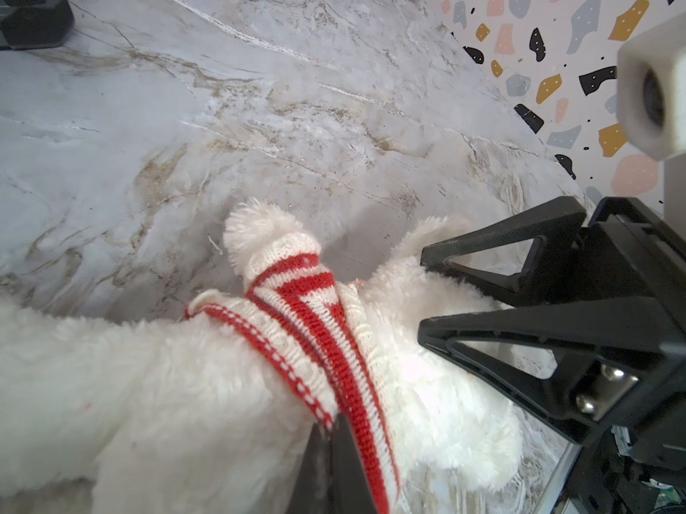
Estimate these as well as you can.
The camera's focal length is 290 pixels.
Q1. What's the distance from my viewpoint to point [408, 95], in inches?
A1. 15.3 inches.

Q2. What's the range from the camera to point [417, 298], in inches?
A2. 6.5 inches.

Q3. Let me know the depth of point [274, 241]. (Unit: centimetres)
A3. 14.2 centimetres.

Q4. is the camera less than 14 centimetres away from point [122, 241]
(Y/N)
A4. N.

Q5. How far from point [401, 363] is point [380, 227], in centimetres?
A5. 16.6 centimetres.

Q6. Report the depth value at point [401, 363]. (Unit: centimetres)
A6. 14.0 centimetres.

